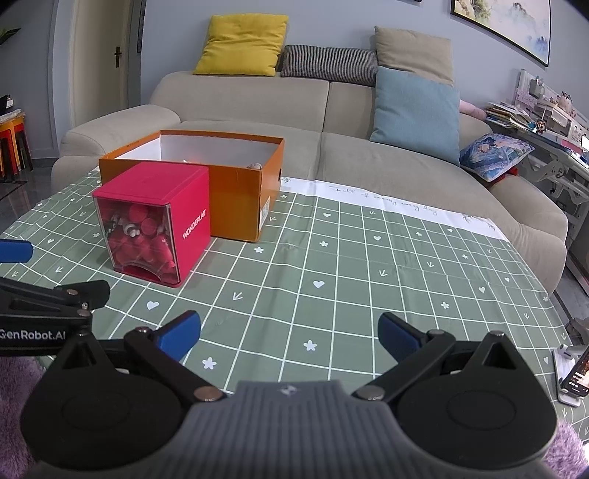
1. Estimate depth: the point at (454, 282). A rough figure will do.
38 cm.
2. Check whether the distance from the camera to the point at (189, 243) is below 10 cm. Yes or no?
No.
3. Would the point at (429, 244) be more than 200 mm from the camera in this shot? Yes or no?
Yes.
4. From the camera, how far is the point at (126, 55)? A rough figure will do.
198 cm.
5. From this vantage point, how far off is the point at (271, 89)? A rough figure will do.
115 cm.
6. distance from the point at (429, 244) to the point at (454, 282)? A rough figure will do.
11 cm.
